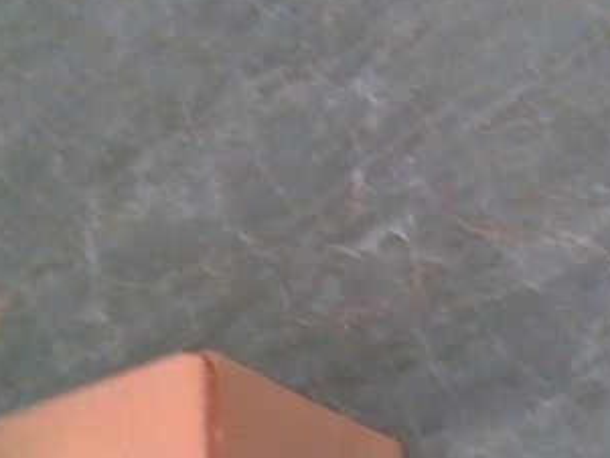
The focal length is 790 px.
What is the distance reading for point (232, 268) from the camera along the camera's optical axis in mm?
330

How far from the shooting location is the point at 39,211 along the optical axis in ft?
1.345

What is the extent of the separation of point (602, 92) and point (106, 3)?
0.286 m

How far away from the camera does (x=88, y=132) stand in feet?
1.365

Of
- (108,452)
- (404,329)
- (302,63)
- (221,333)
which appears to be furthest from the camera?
(302,63)

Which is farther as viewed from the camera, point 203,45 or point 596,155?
point 203,45

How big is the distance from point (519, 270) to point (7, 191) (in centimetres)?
28.1

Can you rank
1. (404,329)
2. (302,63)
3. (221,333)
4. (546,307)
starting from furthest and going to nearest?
(302,63) → (221,333) → (404,329) → (546,307)

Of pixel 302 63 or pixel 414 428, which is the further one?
pixel 302 63

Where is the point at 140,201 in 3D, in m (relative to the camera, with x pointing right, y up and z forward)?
(-0.073, 0.012, 0.376)

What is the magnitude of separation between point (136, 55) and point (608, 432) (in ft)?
0.990

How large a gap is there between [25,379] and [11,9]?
0.243m

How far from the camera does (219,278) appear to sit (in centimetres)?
33.1

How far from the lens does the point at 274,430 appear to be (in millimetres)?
199

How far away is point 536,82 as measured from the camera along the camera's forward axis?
0.290 meters

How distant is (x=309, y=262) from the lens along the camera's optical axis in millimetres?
310

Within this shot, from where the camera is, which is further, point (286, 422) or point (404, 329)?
point (404, 329)

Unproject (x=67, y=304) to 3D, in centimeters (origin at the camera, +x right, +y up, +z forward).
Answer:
(-10.5, -3.5, 37.2)

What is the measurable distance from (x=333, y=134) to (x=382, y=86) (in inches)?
1.10

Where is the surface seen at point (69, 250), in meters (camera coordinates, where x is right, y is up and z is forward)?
(-0.108, -0.011, 0.387)

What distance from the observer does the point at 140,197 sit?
0.376m

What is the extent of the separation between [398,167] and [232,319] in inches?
3.49

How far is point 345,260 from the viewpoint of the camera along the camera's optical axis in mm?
302
